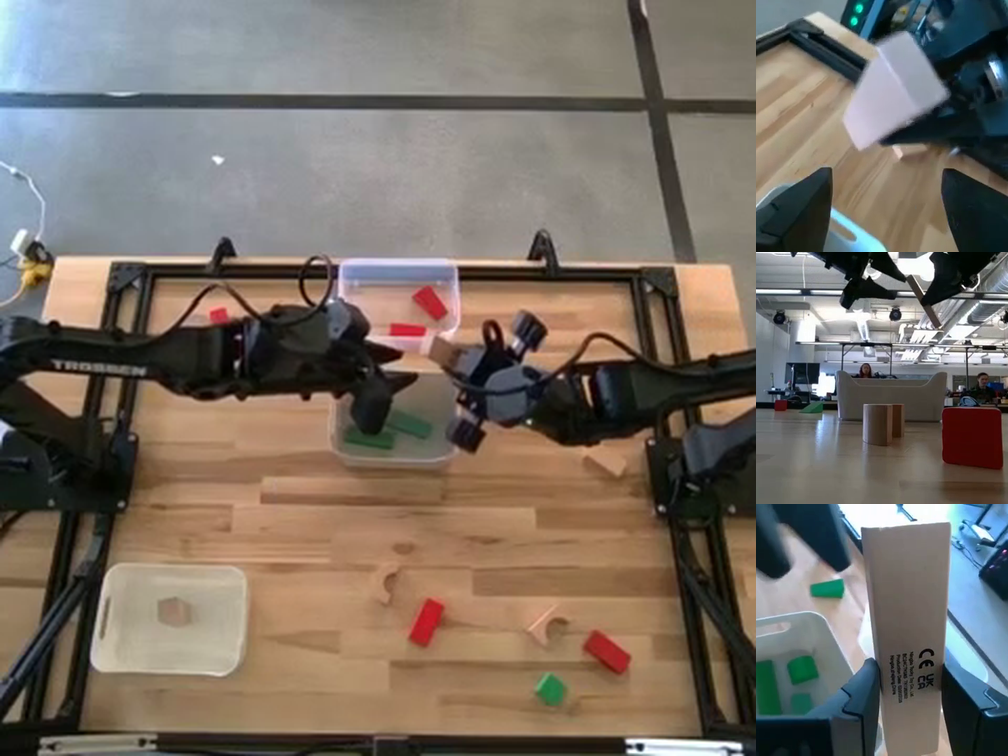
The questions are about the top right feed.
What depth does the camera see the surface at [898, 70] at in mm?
Around 127 millimetres.
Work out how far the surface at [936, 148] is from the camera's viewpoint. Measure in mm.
I'd say 553 millimetres.
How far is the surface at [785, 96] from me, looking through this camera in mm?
The depth is 477 millimetres.
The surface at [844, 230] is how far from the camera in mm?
Depth: 315 millimetres.
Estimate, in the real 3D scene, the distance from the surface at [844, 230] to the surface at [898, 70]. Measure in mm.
About 243 millimetres apart.
